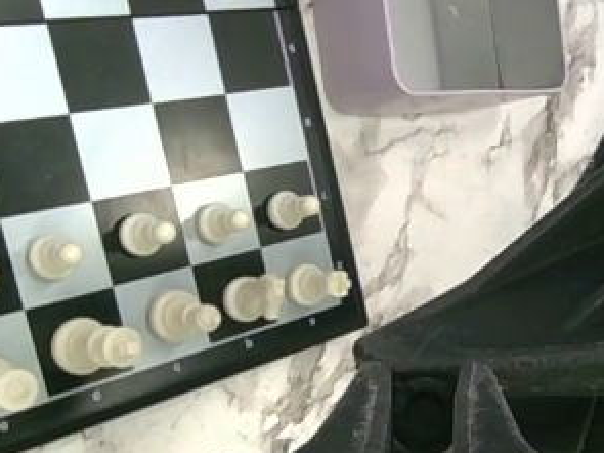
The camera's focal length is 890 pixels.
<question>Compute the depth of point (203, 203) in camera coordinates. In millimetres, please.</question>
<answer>Roughly 362 millimetres.</answer>
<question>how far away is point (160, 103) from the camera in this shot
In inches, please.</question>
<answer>Point (160, 103) sits about 14.0 inches away.</answer>
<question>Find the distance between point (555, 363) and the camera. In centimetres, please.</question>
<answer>Looks like 14.2 centimetres.</answer>
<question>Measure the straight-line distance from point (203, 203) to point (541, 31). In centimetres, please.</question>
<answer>Somewhere around 20.1 centimetres.</answer>
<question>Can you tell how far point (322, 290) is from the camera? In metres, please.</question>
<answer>0.386 metres.</answer>
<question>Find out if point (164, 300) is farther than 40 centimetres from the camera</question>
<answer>Nope</answer>
